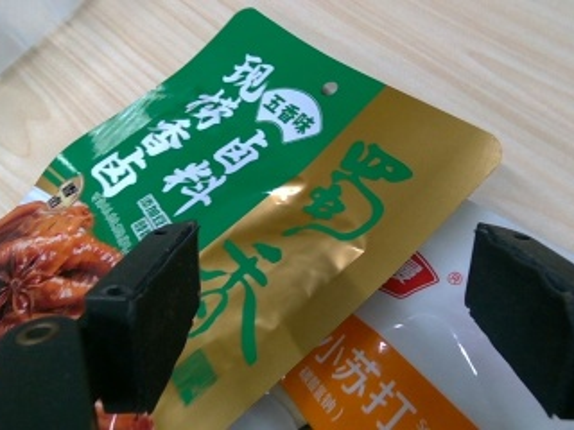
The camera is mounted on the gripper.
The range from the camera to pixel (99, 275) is 15.4 centimetres.
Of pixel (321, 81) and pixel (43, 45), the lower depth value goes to pixel (321, 81).
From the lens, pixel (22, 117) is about 21.6 centimetres away.
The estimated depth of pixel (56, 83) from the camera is 22.0 centimetres.
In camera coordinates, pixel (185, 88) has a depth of 20.2 centimetres.
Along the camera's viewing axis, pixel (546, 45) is 18.3 centimetres out.
